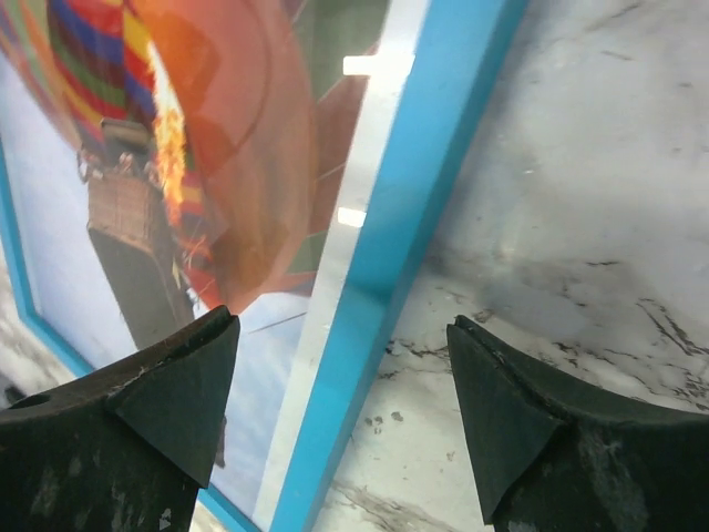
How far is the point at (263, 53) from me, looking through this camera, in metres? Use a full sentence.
The distance from the camera to the point at (263, 53) is 0.159 metres.
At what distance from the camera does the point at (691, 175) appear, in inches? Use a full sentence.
The range from the camera to the point at (691, 175) is 4.4 inches.
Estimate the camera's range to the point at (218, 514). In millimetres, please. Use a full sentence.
Relative to the camera, the point at (218, 514) sits at a depth of 319 millimetres.
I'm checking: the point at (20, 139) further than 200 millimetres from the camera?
Yes
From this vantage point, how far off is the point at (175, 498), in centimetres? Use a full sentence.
Looking through the camera, the point at (175, 498) is about 9.9 centimetres away.
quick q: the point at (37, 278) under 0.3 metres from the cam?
No
